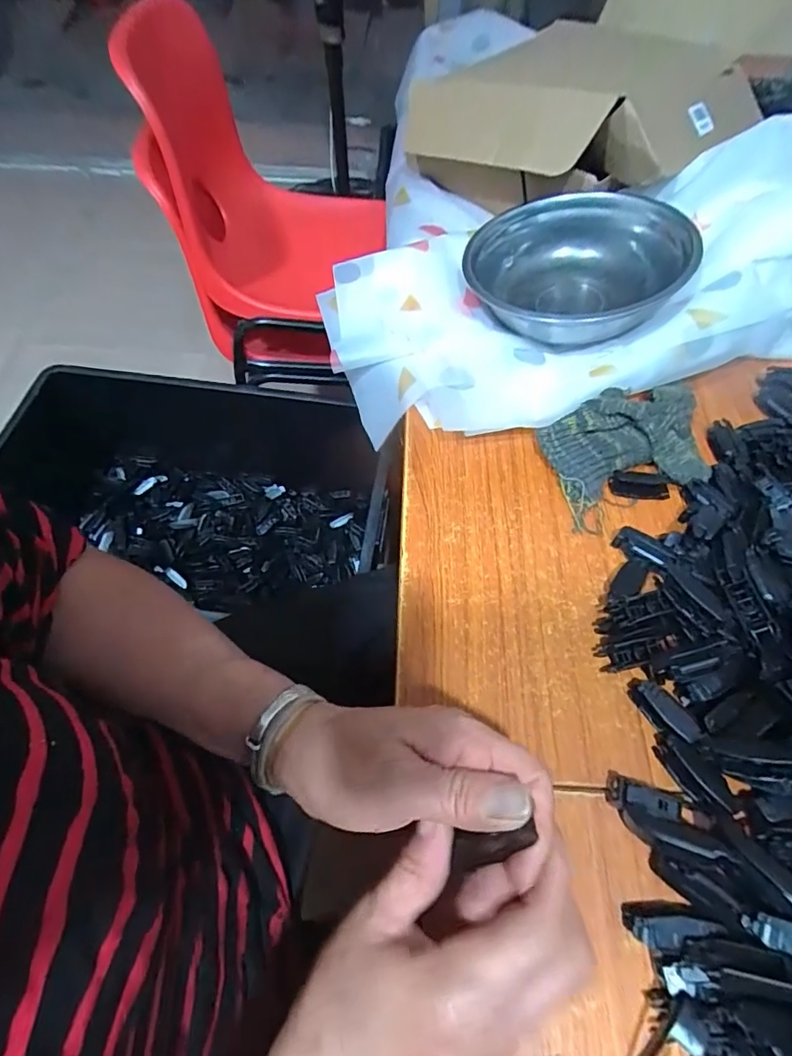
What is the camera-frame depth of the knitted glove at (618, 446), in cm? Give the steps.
Edges: (546, 461), (694, 399)
Physical span parallel to the image plane ≈ 13.2 cm
Span in the image = √((694 − 546)² + (461 − 399)²) = 160 px
Focal length ≈ 520 px
Depth = focal length × physical span ÷ span in the image = 520 × 13.2 ÷ 160 = 42.9 cm
